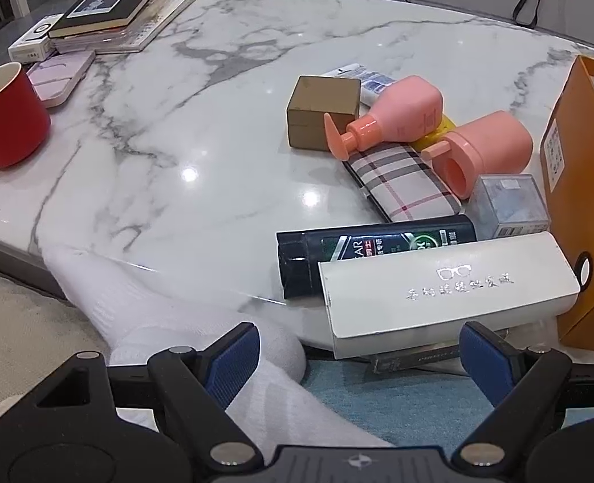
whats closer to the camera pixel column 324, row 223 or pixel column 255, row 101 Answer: Pixel column 324, row 223.
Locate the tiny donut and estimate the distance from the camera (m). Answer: No tiny donut in this image.
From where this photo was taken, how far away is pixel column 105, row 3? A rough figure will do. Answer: Around 0.55 m.
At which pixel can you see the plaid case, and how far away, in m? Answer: column 402, row 185, 0.33 m
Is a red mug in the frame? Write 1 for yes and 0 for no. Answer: 1
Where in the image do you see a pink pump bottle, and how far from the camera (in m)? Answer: column 397, row 116, 0.33 m
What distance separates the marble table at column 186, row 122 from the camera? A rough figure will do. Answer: Around 0.43 m.
